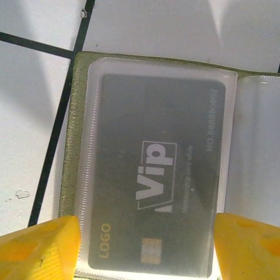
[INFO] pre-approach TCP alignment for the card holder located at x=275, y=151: right by 6.2 centimetres, then up by 1.9 centimetres
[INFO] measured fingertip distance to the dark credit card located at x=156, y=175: 2.2 centimetres
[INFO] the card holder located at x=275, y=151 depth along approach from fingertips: 2.8 centimetres
